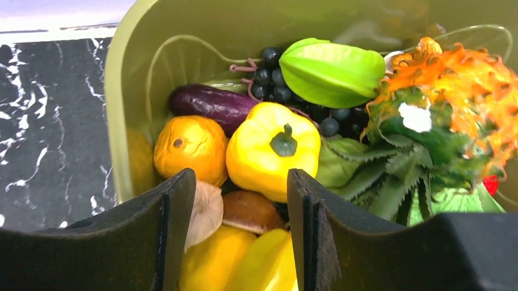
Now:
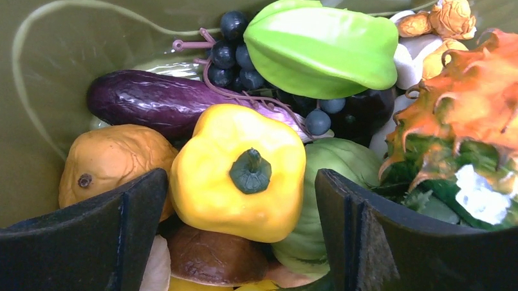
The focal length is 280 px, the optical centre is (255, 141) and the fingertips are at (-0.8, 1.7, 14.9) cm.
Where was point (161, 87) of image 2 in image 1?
[220, 95]
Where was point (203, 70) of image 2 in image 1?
[247, 88]
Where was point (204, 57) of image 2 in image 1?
[248, 78]
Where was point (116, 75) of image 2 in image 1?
[190, 86]
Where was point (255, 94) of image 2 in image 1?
[284, 105]
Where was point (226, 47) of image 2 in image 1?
[265, 70]
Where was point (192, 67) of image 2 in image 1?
[237, 86]
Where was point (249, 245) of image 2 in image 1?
[273, 206]
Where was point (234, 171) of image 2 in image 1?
[273, 142]
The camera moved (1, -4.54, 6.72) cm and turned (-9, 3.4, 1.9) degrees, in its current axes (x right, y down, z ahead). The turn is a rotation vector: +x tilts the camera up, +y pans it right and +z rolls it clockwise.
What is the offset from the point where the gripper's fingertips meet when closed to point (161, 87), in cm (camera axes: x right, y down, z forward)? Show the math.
In image 1: (220, 95)
Lens distortion: small
With the camera's turn undone = (220, 95) rotated by (9, -3.4, -1.9) degrees = (199, 49)
Disparity in x = 199 - 161 = 38 px
Pixels from centre = 199 - 255 = -56 px
Depth = (focal length * move right - pixels from centre * move ahead) / disparity = (280 * 1 - (-56) * 6.72) / 38 = (280 - (-376.32)) / 38 = 656.32 / 38 = 17.3 cm
Right of the camera = (x - centre x) * depth / focal length = (161 - 255) * 17.3 / 280 = -5.8 cm
Down from the camera = (y - centre y) * depth / focal length = (87 - 141) * 17.3 / 280 = -3.3 cm
From the fingertips = (right, down, depth) - fingertips = (-5.8, -3.3, 17.3) - (-0.8, 1.7, 14.9) = (-5.0, -5.0, 2.4) cm
Is that point where the fingertips would close? no
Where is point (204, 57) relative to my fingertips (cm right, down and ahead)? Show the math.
In image 1: (248, 78)
Lens distortion: small
With the camera's turn undone = (248, 78) rotated by (9, -3.4, -1.9) degrees = (228, 30)
Disparity in y = 30 - 57 = -27 px
Pixels from centre = 30 - 141 = -111 px
Depth = (focal length * move down - pixels from centre * move ahead) / disparity = (280 * (-4.54) - (-111) * 6.72) / (-27) = (-1271.2 - (-745.92)) / (-27) = -525.28 / (-27) = 19.5 cm
Right of the camera = (x - centre x) * depth / focal length = (204 - 255) * 19.5 / 280 = -3.6 cm
Down from the camera = (y - centre y) * depth / focal length = (57 - 141) * 19.5 / 280 = -5.8 cm
From the fingertips = (right, down, depth) - fingertips = (-3.6, -5.8, 19.5) - (-0.8, 1.7, 14.9) = (-2.8, -7.5, 4.6) cm
Is that point where the fingertips would close? no
